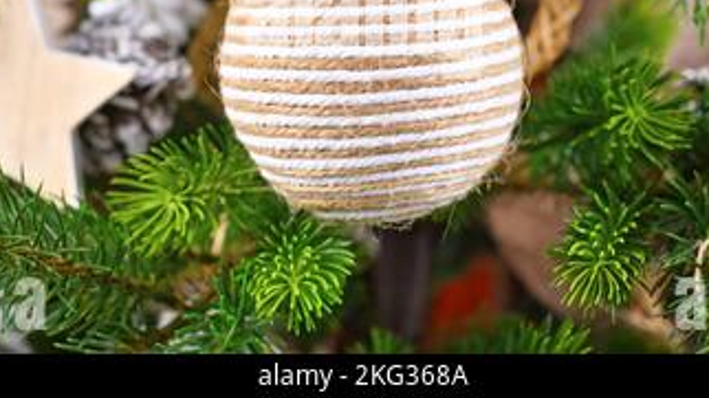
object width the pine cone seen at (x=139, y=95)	49 millimeters
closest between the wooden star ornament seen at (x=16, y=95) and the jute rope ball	The jute rope ball
